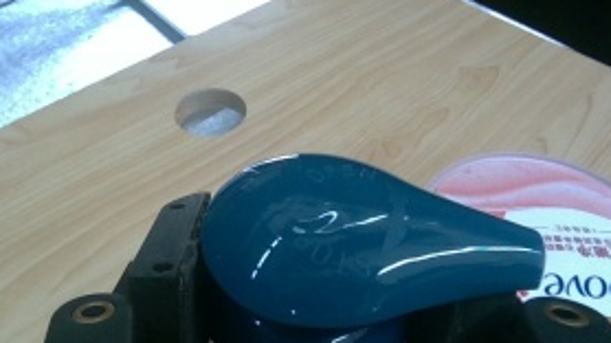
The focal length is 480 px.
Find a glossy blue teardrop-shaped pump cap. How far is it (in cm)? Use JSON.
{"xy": [339, 249], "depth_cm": 7.7}
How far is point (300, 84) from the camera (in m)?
0.345
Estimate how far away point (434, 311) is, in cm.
8.5
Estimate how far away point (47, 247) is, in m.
0.265
